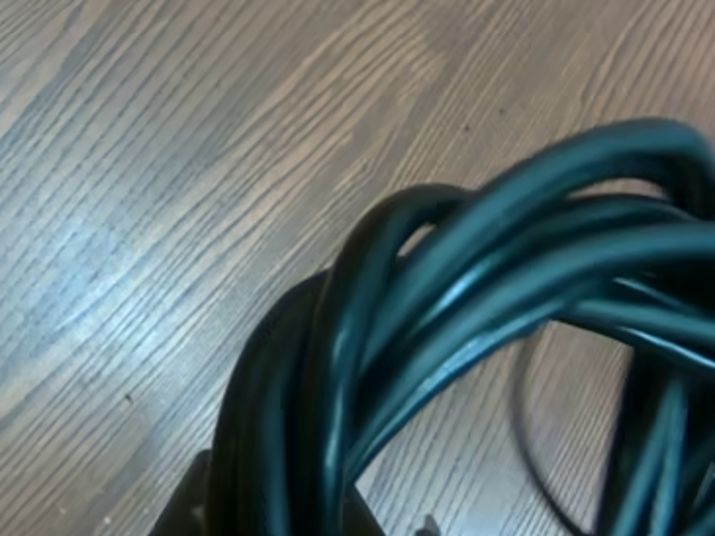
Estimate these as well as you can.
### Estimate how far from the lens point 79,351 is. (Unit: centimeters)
I'd estimate 32.0 centimeters.

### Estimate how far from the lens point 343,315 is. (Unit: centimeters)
I'd estimate 8.2 centimeters.

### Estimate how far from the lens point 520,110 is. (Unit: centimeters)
I'd estimate 46.7 centimeters.

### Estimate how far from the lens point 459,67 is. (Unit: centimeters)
I'd estimate 45.5 centimeters.

